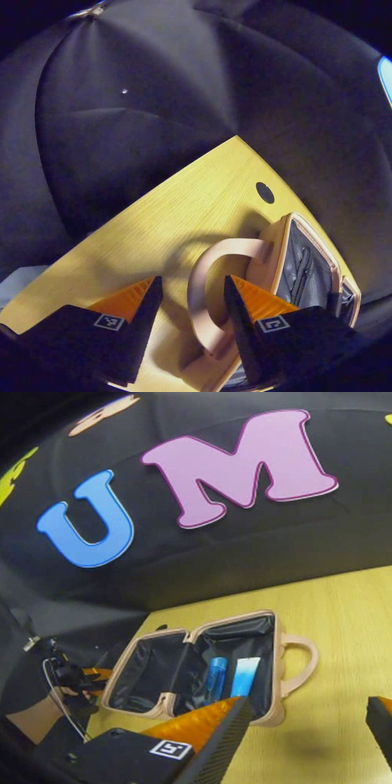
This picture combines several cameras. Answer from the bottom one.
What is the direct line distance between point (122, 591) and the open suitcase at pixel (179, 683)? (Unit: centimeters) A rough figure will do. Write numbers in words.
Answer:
forty-one centimetres
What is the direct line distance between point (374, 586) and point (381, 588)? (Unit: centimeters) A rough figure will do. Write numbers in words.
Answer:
two centimetres
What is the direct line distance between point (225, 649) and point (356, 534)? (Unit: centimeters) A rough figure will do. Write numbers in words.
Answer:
forty-four centimetres
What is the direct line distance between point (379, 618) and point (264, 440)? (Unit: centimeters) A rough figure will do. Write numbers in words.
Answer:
forty-nine centimetres
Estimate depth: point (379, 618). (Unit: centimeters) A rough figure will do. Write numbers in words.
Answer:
thirty-eight centimetres
